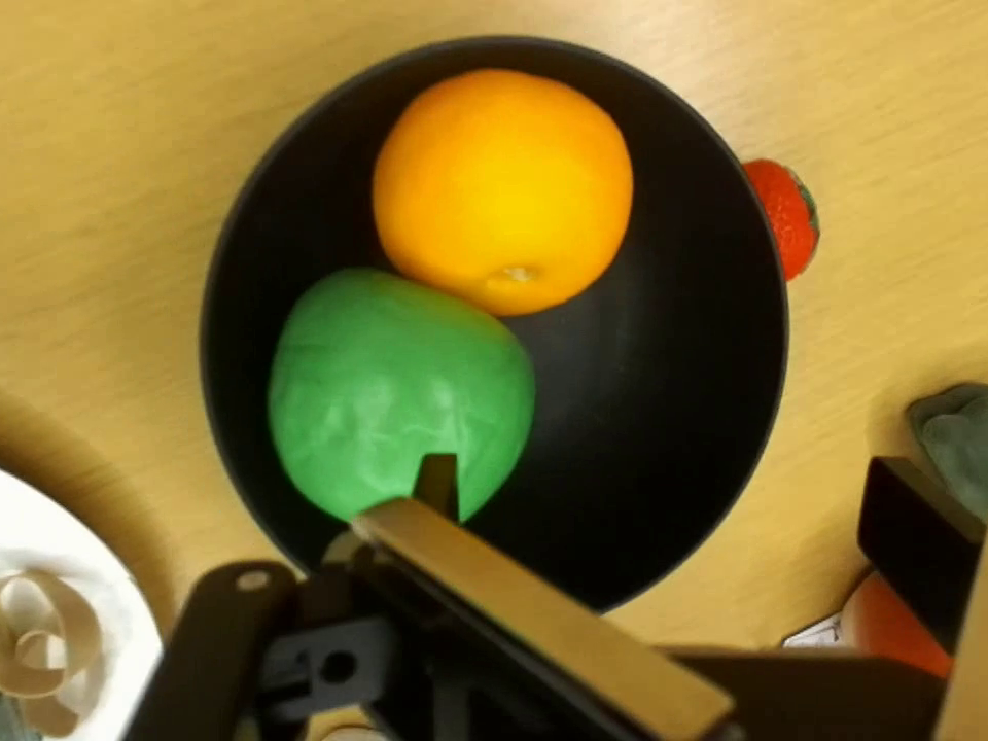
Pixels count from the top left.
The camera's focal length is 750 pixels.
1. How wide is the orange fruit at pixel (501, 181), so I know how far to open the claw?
About 2.8 in
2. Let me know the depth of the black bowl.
About 11.2 in
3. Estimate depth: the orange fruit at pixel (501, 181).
About 7.6 in
